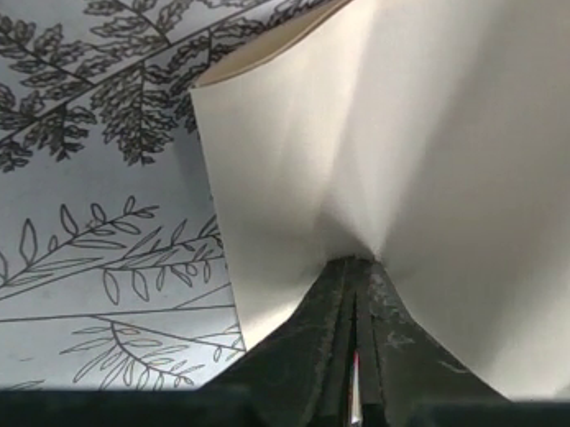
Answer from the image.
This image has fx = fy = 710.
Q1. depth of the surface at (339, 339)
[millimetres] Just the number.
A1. 99

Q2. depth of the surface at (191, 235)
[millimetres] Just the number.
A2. 116

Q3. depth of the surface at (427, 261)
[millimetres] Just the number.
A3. 137

